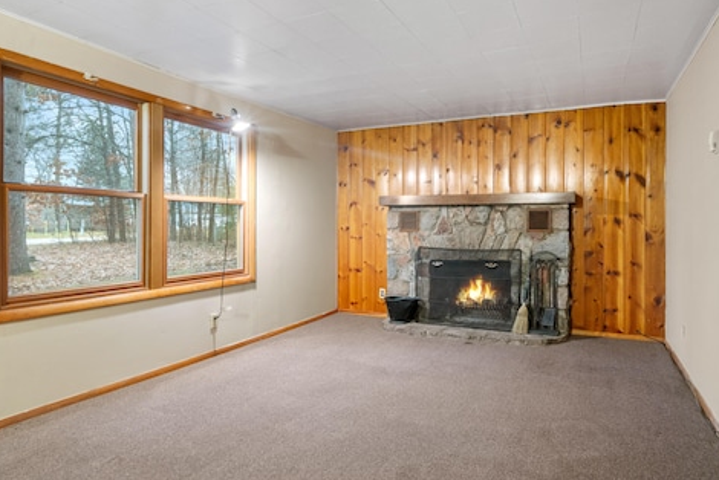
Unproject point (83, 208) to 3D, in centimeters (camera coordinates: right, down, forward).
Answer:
(-183, -22, 317)

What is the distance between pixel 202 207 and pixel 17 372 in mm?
1731

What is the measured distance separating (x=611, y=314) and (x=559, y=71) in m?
2.42

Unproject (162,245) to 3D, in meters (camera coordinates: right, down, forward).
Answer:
(-1.50, 0.03, 3.61)

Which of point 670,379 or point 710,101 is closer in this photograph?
point 710,101

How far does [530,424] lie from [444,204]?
8.78ft

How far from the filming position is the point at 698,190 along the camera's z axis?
8.86ft

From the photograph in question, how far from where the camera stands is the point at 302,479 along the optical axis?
2087 millimetres

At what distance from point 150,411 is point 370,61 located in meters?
2.69

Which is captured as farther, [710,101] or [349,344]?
[349,344]

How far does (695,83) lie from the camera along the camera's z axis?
9.09 ft

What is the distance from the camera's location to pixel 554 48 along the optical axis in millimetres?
2846

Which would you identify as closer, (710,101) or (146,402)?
(710,101)

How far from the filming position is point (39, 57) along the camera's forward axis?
2.80 metres

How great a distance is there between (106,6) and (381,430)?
2.75 metres

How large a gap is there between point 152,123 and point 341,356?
2.37 metres

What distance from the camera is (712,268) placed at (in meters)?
2.42

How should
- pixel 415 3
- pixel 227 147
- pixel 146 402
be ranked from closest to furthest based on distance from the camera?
1. pixel 415 3
2. pixel 146 402
3. pixel 227 147

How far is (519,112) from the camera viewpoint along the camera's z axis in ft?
14.8

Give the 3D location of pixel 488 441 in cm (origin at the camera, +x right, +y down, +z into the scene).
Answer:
(68, 105, 235)

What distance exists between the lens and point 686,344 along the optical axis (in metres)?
3.15

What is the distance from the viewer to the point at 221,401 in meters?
3.01

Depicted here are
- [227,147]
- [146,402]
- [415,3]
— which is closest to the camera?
[415,3]
